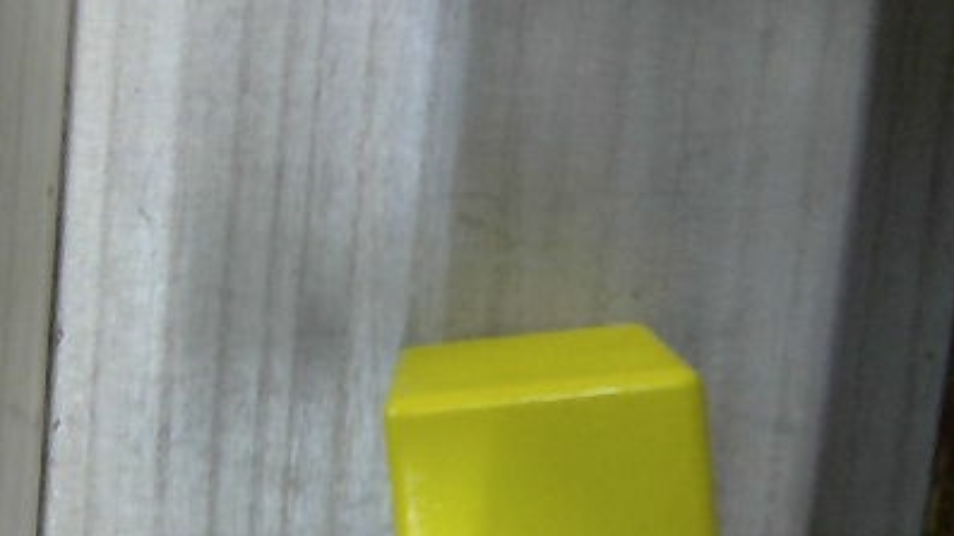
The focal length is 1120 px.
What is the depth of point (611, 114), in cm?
21.5
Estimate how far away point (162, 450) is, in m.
0.222
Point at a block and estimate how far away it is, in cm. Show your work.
Position in the image: (556, 513)
Opposite edges: (394, 529), (715, 496)
Size in pixels = sqrt((715 - 394)**2 + (529 - 496)**2) = 323 px
Actual size ~ 4.9 cm
Depth = focal length * actual size / size in pixels = 1120 * 4.9 / 323 = 17.0 cm
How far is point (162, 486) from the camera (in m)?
0.223
